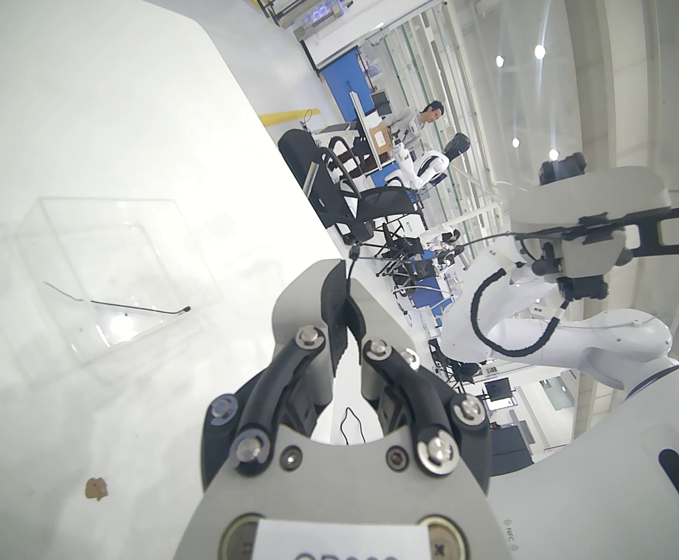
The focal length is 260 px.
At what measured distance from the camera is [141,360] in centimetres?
17.8

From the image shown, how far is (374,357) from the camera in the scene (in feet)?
0.276

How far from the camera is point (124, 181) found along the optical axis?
0.695 feet

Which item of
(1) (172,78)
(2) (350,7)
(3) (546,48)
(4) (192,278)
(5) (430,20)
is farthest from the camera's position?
(5) (430,20)

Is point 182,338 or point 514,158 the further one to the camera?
point 514,158

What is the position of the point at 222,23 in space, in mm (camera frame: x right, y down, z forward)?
(-1069, -2221, 2027)

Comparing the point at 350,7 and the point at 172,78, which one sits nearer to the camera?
the point at 172,78

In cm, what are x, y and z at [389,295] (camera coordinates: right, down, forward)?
(69.1, 24.0, 394.5)

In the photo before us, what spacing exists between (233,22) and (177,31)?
289.1 centimetres

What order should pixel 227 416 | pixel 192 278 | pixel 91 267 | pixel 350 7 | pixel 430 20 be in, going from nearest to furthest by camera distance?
pixel 227 416 → pixel 91 267 → pixel 192 278 → pixel 350 7 → pixel 430 20

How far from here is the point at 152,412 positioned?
0.172 metres

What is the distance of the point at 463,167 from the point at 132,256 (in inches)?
229.31

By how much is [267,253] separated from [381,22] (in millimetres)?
5075

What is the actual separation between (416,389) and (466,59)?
229.24 inches

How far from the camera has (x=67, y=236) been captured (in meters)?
0.161

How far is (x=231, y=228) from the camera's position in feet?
1.059

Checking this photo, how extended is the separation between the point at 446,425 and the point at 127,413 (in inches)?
7.94

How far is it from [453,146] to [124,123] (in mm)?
2665

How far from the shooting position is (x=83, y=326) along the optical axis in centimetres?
15.3

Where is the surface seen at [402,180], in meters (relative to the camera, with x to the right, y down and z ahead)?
(0.529, -0.921, 2.322)

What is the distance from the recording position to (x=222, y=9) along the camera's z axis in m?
2.111

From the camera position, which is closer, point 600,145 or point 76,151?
point 76,151

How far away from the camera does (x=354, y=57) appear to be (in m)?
4.000
